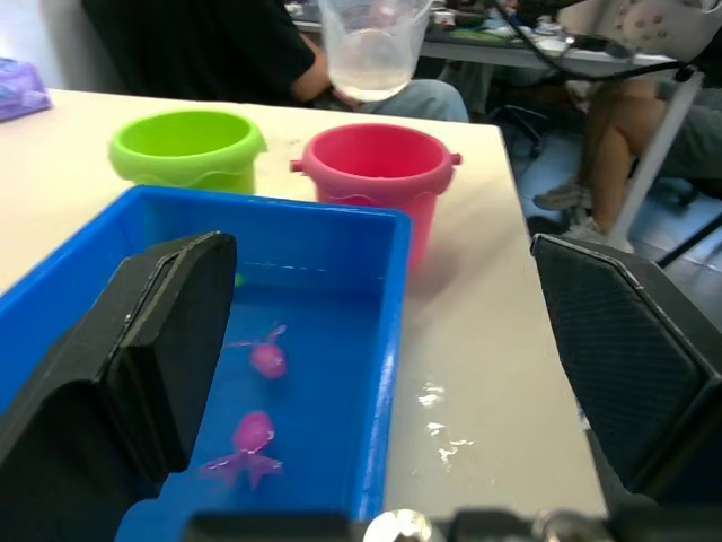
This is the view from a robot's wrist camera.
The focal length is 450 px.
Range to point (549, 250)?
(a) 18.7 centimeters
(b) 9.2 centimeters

b

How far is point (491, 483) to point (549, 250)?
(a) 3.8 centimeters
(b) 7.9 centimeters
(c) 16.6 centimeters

c

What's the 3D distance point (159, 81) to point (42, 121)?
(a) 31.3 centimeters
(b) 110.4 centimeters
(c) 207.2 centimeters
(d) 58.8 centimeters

a

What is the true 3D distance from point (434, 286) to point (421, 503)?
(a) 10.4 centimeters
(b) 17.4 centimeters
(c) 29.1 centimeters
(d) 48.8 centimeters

b

